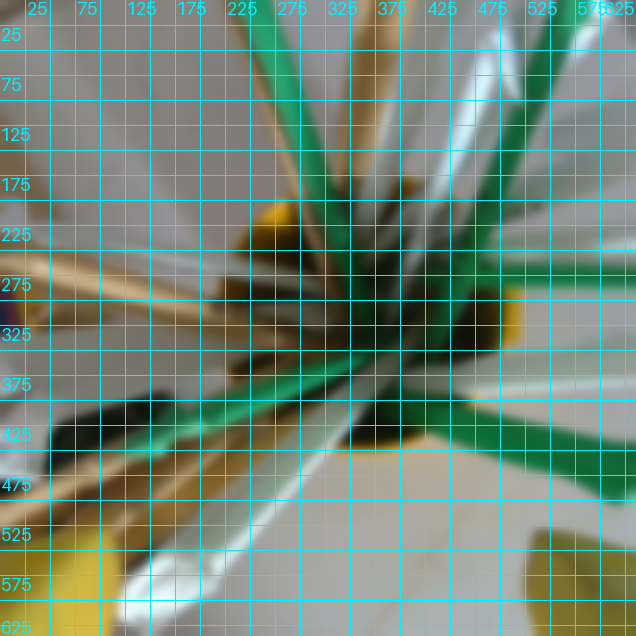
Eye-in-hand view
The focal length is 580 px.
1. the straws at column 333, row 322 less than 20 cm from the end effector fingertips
yes
